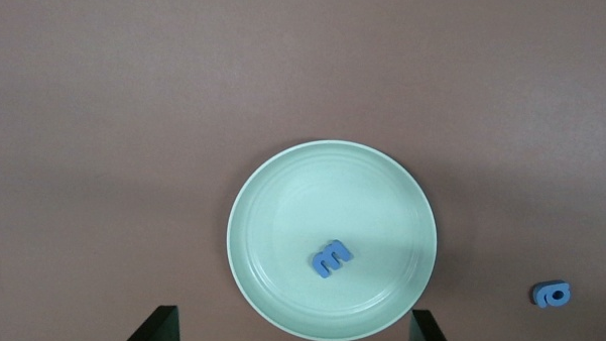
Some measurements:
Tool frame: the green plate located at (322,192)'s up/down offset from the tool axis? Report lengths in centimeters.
3cm up
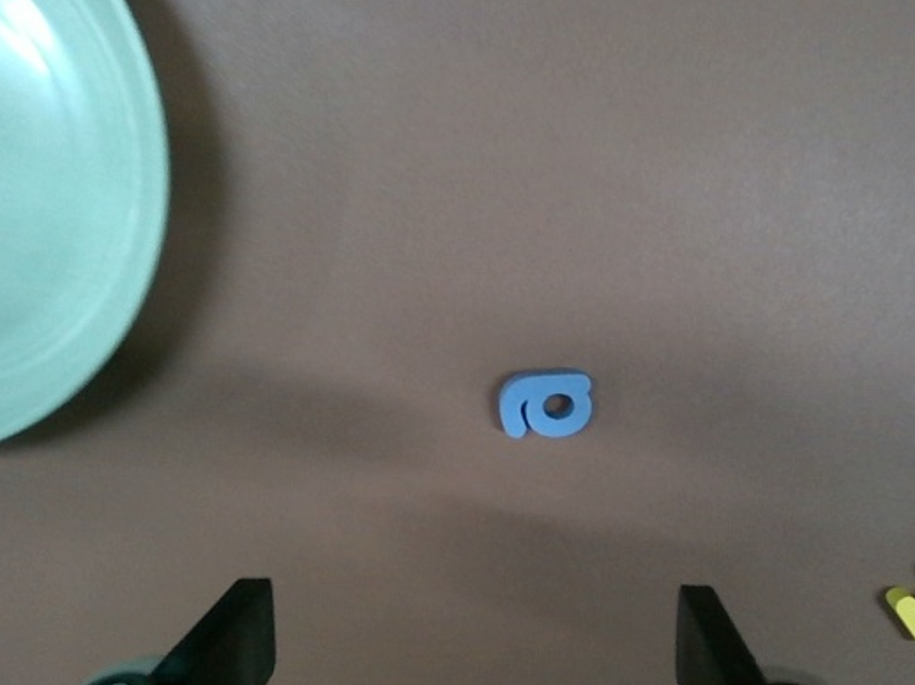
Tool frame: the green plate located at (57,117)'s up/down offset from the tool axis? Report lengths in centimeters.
13cm up
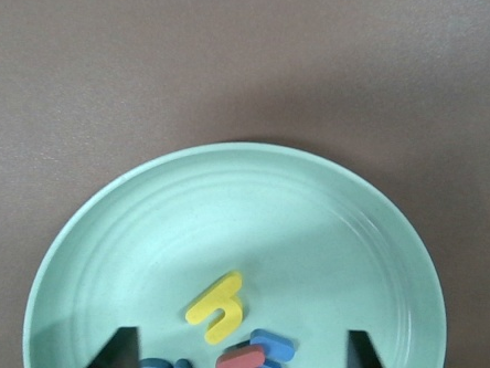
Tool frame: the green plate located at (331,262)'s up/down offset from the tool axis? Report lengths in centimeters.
2cm up
